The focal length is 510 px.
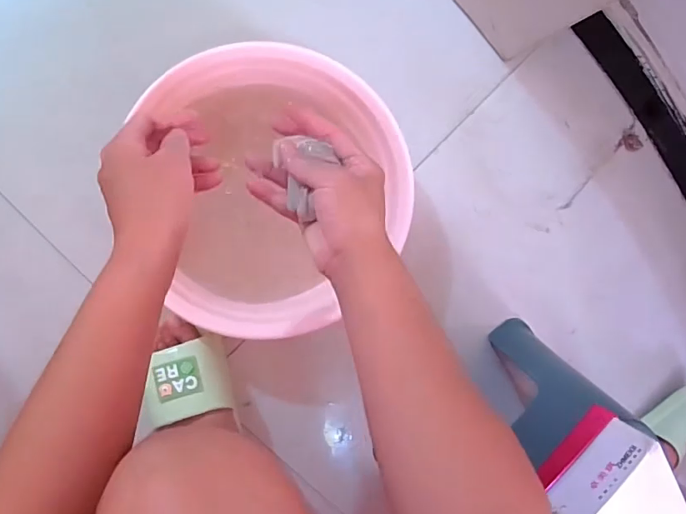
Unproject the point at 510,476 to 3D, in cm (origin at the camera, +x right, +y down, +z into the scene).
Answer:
(9.4, 11.2, 24.7)

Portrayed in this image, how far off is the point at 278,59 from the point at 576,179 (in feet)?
1.610

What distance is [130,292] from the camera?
27.7cm

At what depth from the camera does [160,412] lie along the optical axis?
0.538 m

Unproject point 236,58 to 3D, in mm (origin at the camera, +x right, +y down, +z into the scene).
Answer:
(-99, -206, 489)

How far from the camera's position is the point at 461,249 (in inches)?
27.50

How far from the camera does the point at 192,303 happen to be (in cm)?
54.4

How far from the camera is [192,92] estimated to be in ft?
1.716

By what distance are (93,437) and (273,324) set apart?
1.027 feet

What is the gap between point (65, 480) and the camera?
23.2 centimetres

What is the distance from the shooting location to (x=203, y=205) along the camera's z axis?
0.593 meters

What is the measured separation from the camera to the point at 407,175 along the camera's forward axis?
0.566 metres

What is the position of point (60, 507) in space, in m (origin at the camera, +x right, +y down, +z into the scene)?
(-0.152, 0.134, 0.222)

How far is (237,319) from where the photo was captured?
548 millimetres
